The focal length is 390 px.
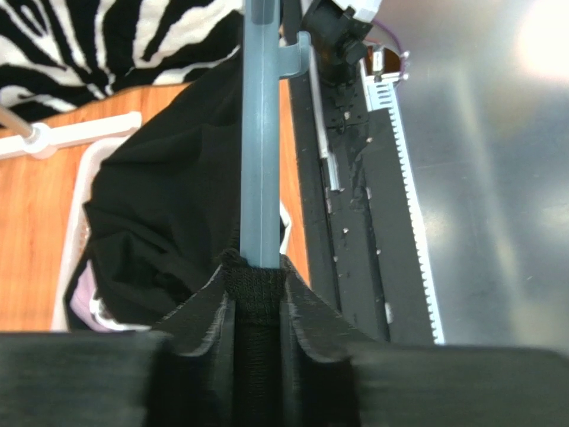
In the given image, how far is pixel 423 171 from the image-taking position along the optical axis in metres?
0.586

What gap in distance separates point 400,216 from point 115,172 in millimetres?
389

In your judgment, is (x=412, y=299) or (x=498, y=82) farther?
(x=498, y=82)

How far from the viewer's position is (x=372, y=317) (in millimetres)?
531

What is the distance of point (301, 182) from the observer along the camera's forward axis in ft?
1.984

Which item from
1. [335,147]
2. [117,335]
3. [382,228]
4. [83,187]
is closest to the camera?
[117,335]

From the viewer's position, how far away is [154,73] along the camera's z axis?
0.657 meters

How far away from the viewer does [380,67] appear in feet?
2.103

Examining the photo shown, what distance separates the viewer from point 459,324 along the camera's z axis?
1.706 ft

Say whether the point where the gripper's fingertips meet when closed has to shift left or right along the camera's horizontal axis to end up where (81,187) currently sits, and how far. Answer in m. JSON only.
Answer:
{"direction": "left", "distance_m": 0.267}

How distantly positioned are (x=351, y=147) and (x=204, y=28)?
29.8 centimetres

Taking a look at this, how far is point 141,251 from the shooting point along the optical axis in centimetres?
36.6

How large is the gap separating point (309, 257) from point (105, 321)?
0.947ft

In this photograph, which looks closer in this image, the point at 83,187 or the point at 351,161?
the point at 83,187

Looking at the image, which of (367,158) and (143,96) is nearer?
(367,158)

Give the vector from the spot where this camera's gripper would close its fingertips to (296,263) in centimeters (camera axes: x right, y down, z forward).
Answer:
(2.7, 5.2, 41.4)

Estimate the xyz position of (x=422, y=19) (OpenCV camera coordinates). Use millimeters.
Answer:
(234, -329, 668)

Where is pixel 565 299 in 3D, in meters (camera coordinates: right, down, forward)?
(0.368, 0.113, 0.522)

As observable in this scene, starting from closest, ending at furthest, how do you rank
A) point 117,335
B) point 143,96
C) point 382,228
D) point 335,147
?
point 117,335, point 382,228, point 335,147, point 143,96

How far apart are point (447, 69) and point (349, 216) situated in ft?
0.966

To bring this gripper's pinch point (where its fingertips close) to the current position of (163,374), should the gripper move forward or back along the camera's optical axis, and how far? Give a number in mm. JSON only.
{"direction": "back", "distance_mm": 110}

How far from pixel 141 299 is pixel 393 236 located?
13.97 inches

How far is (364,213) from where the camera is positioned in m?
0.574

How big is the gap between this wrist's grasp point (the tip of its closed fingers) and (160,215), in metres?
0.238

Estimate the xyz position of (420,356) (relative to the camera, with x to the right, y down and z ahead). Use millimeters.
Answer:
(12, 12, 33)

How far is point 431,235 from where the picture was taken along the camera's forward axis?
55.7 cm

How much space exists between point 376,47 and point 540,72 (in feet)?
0.831
